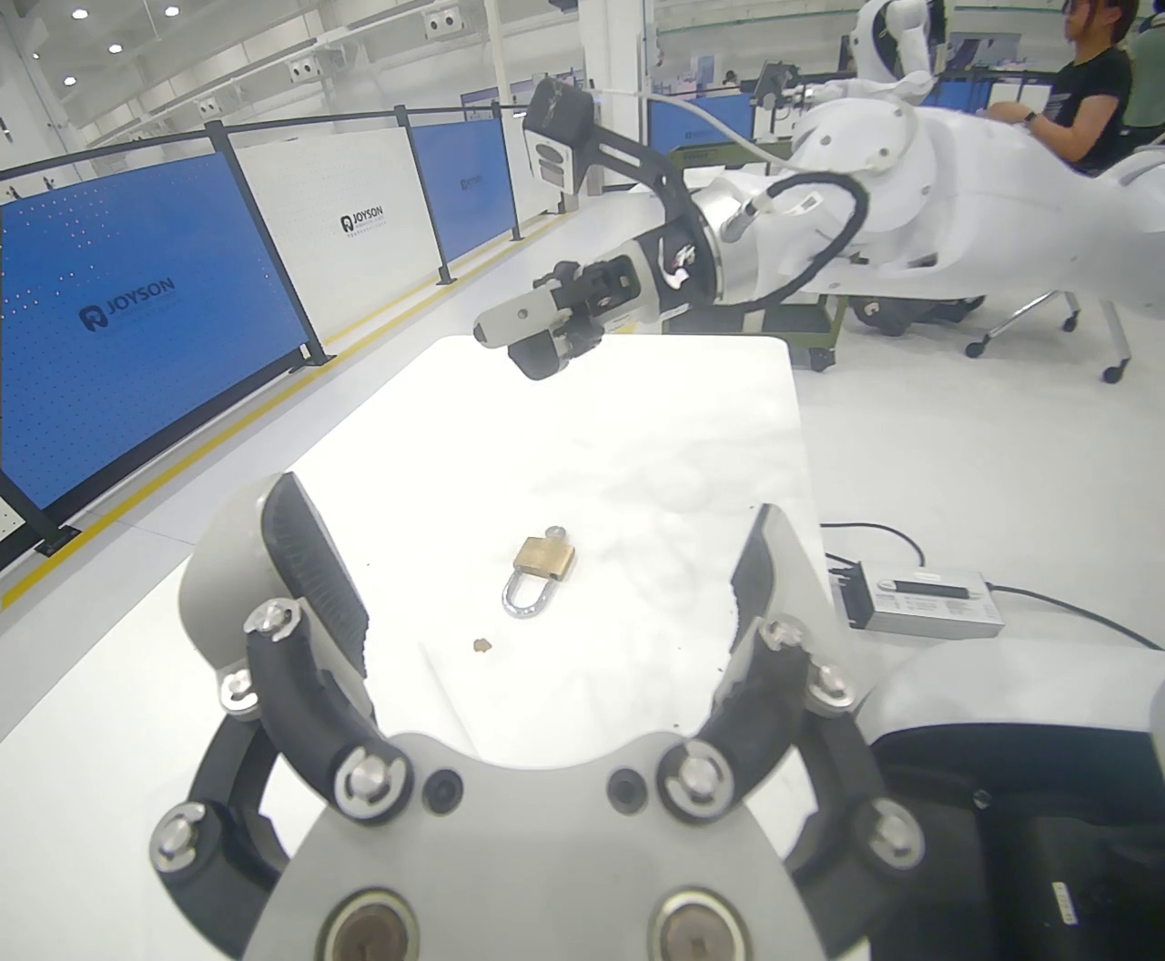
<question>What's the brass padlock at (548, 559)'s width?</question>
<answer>4.1 cm.</answer>
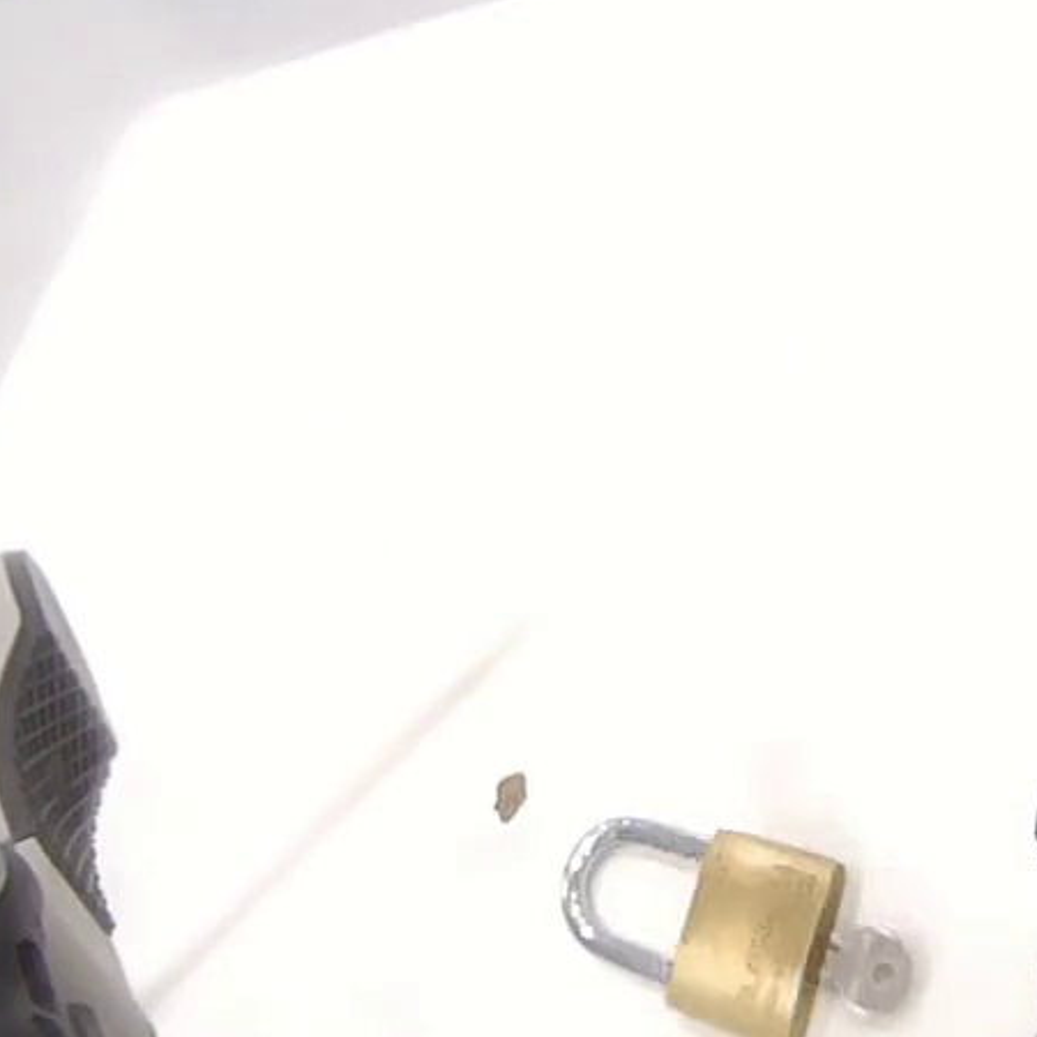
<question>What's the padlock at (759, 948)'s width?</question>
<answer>4.5 cm.</answer>
